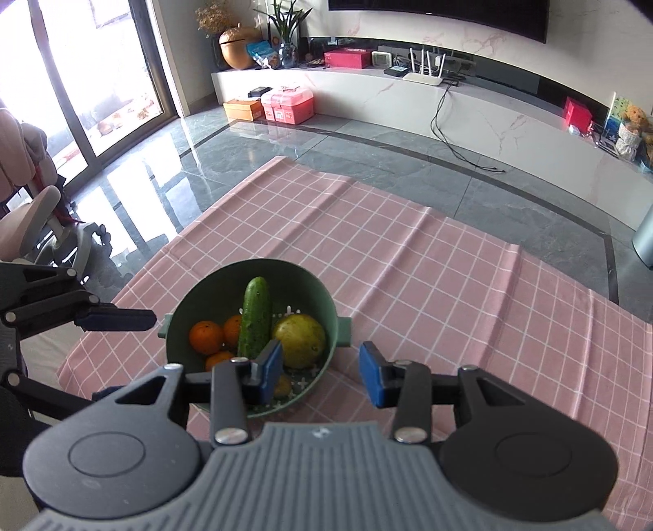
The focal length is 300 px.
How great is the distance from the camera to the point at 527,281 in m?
0.410

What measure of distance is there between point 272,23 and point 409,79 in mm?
1112

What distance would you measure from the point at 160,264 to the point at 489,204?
1207mm

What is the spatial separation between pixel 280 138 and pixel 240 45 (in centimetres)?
85.0

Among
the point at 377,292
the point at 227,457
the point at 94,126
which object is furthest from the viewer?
the point at 94,126

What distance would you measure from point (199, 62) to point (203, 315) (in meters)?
2.529

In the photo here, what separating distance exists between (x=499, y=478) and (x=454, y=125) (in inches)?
65.52

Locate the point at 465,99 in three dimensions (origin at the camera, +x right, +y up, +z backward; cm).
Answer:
(69.3, 85.8, -119.9)

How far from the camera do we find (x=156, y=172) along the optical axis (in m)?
1.596

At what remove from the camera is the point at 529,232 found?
1.021 m

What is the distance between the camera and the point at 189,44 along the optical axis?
1753 mm

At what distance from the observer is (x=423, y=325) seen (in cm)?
38.9

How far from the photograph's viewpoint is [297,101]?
63.23 inches

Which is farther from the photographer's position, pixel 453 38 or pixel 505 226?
pixel 453 38

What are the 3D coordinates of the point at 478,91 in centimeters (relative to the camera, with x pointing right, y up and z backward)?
(80.6, 95.5, -122.8)

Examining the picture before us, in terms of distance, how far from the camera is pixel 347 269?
45.9cm

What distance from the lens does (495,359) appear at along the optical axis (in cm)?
34.5

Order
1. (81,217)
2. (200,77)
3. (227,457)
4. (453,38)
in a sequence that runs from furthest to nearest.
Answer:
(200,77), (81,217), (453,38), (227,457)

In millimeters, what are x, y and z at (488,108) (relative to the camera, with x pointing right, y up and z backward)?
(796, 806, -1158)

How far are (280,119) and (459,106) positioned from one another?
42.21 inches

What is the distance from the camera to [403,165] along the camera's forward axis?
1334 millimetres

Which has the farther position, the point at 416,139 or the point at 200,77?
the point at 200,77
